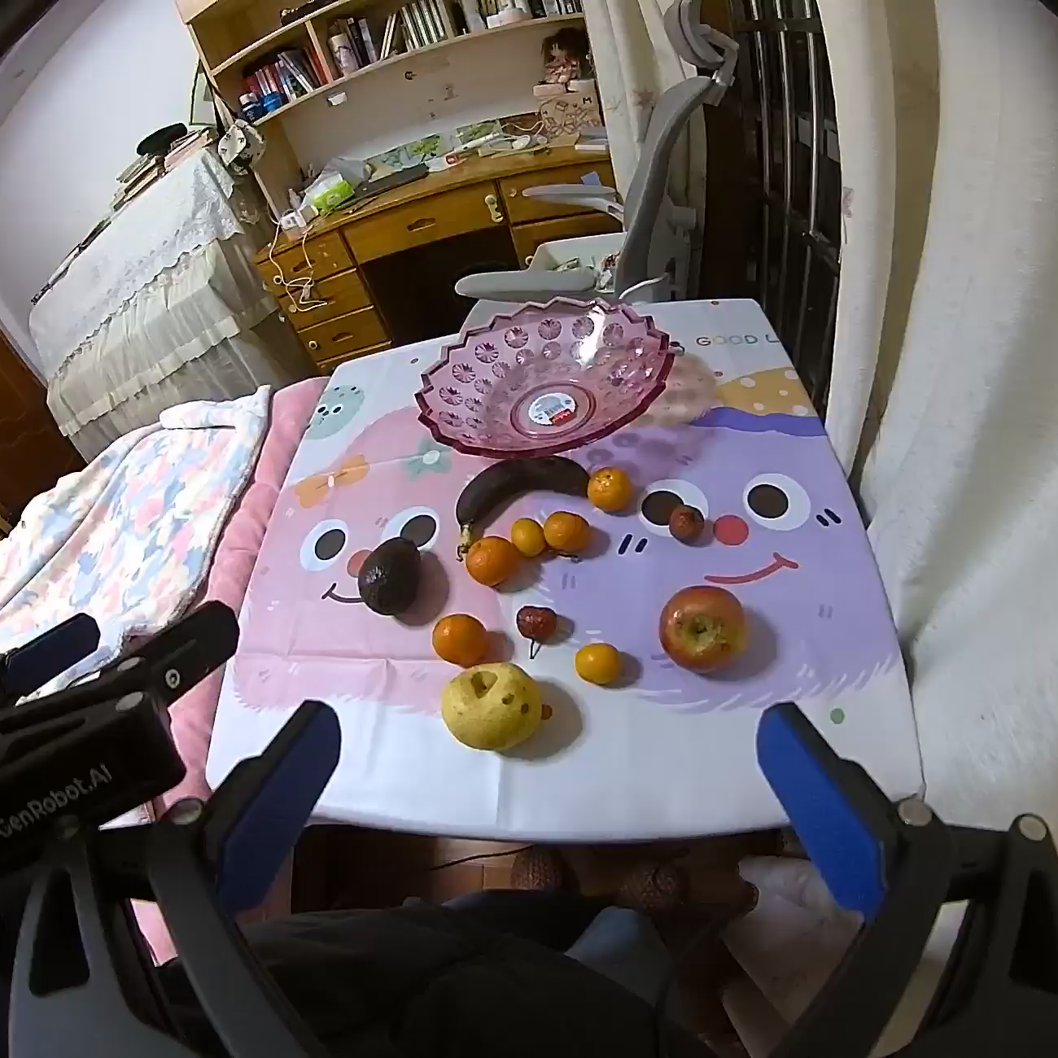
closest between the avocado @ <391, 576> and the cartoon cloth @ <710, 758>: cartoon cloth
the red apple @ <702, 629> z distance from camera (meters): 0.338
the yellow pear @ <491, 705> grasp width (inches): 2.8
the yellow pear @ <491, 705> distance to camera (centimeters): 33.0
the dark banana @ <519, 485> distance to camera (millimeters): 484
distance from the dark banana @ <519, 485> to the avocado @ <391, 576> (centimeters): 15.4
